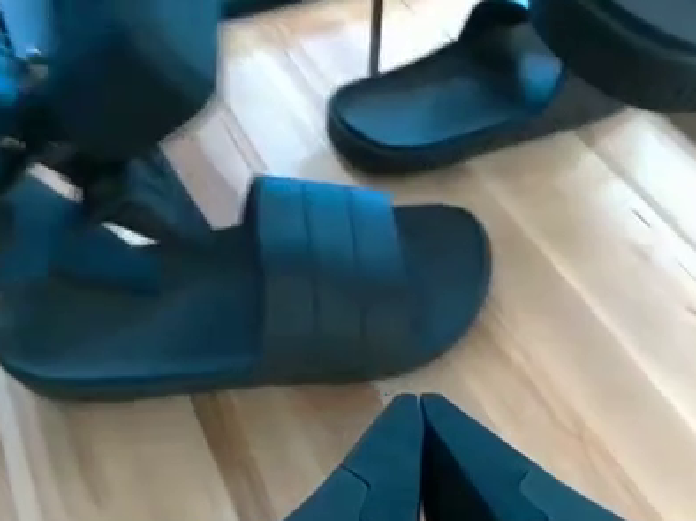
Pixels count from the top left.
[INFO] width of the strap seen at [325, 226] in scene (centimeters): 7.0
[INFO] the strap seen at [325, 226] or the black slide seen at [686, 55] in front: black slide
